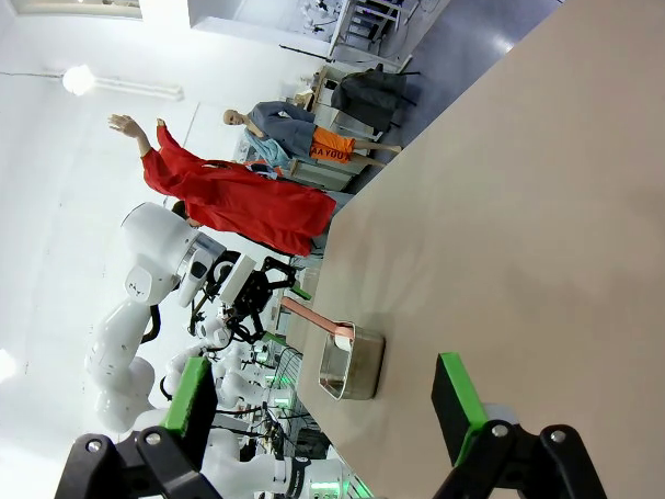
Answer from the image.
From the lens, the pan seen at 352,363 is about 57.4 centimetres away.
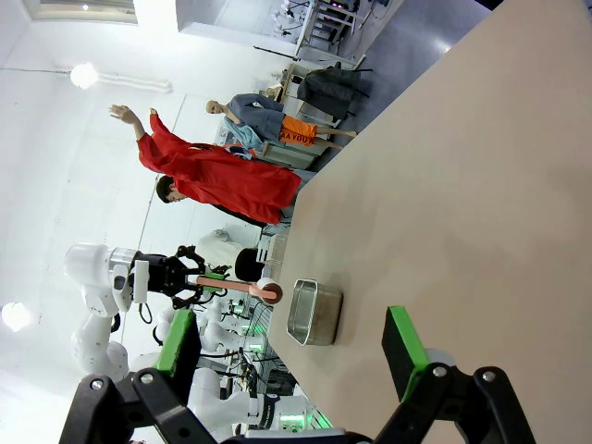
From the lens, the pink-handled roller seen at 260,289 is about 64.5 centimetres away.
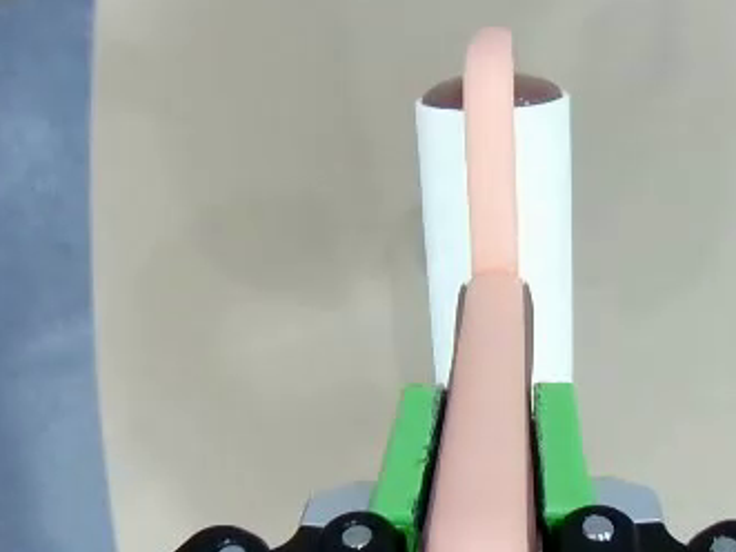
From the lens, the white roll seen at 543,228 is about 20.5 centimetres away.
